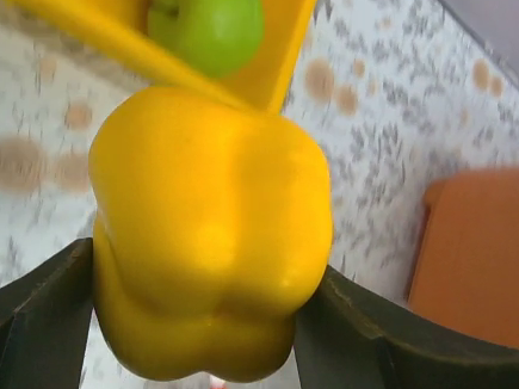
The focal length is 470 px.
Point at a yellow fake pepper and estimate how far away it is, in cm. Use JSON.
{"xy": [215, 224], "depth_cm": 10.9}
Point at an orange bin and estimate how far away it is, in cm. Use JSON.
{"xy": [498, 278], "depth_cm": 42.3}
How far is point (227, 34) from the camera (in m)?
0.300
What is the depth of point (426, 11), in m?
0.527
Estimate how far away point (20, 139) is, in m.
0.303
